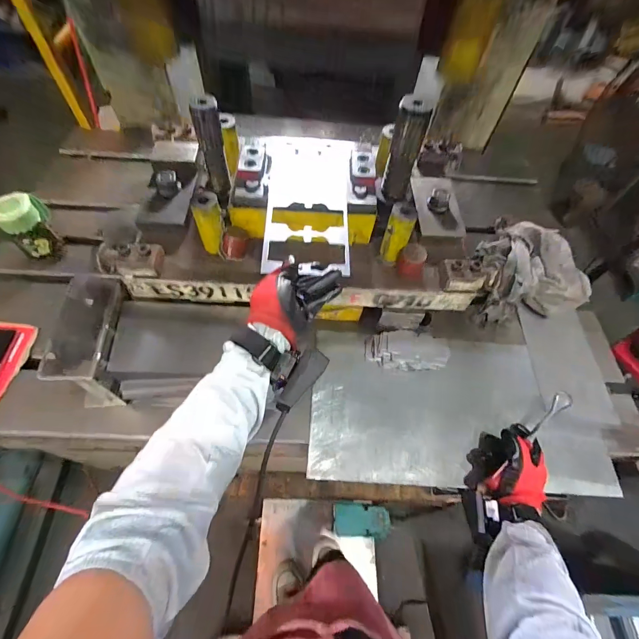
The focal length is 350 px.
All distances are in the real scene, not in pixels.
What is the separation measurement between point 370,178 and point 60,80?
1.028 metres

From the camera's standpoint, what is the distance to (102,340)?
1.647 ft

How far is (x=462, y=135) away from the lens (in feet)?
3.145

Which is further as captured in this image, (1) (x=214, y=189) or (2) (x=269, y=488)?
(2) (x=269, y=488)

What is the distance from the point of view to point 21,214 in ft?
2.058

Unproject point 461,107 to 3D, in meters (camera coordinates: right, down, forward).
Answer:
(0.373, -0.557, 0.911)

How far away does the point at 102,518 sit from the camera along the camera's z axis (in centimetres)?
24.9

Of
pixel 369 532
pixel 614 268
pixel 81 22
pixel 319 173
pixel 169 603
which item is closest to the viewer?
pixel 169 603

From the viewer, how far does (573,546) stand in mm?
1383

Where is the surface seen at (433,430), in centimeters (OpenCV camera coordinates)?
(19.5, 19.1, 59.4)

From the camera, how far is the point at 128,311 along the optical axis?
555 millimetres

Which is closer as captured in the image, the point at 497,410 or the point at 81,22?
the point at 497,410

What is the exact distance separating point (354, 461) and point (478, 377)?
0.926 feet

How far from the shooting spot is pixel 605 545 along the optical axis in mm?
1351

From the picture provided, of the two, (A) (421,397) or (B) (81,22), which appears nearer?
(A) (421,397)

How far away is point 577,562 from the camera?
140.8cm

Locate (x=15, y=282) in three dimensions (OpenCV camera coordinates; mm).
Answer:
(-612, -74, 697)

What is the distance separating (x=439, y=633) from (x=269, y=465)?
81.3cm

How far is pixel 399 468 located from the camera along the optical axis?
21.71 inches

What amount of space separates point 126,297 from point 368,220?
0.437 meters

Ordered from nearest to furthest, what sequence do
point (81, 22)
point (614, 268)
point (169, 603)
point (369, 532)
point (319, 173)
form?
point (169, 603) < point (319, 173) < point (81, 22) < point (369, 532) < point (614, 268)

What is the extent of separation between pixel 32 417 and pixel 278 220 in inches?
21.00

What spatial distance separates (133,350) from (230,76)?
1.706 metres
